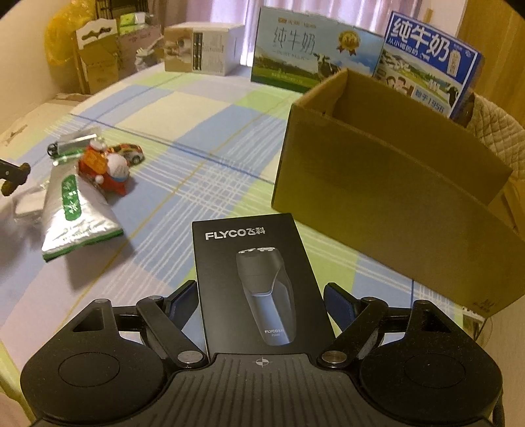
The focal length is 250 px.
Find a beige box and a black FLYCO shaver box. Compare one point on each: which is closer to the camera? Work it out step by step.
Beige box: pixel (200, 53), depth ≈ 48.7 cm
Black FLYCO shaver box: pixel (253, 263), depth ≈ 14.2 cm
Compare the depths: 14.2 < 48.7
Closer: black FLYCO shaver box
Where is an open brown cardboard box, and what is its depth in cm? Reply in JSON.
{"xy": [377, 184], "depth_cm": 18.8}
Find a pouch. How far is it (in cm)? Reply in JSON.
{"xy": [75, 210], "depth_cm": 18.1}
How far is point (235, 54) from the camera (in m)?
0.538
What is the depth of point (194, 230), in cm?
15.6
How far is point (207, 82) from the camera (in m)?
0.498
